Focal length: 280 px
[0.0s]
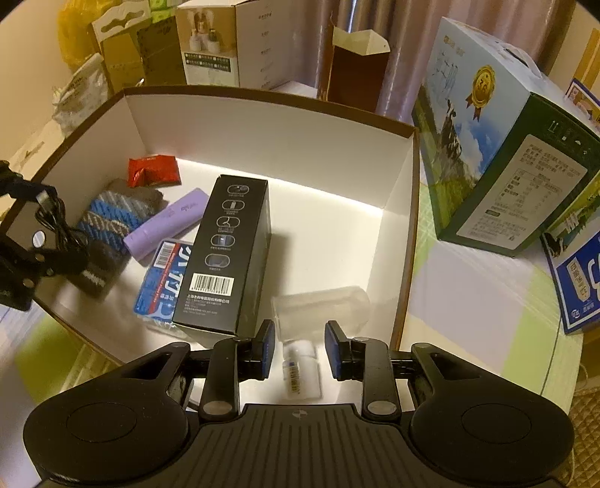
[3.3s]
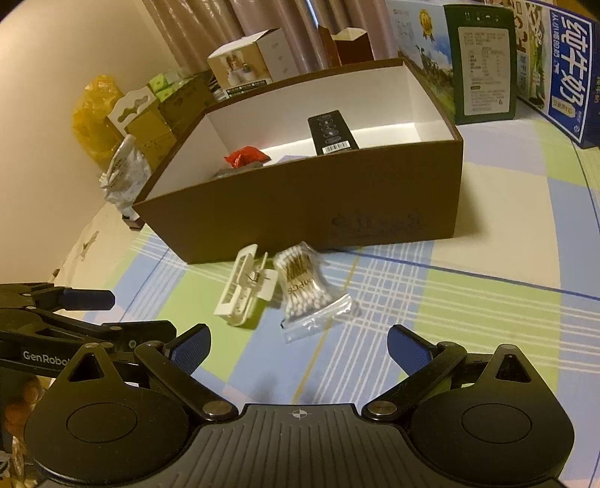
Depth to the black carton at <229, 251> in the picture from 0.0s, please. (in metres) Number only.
0.187
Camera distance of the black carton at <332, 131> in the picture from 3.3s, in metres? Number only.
0.298
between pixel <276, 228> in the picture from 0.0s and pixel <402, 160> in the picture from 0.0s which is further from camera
pixel <276, 228> in the picture from 0.0s
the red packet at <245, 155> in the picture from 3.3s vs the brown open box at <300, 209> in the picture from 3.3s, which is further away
red packet
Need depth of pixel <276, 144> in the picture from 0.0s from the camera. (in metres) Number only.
0.277
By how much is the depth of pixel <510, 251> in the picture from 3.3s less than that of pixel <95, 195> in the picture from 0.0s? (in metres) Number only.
0.048
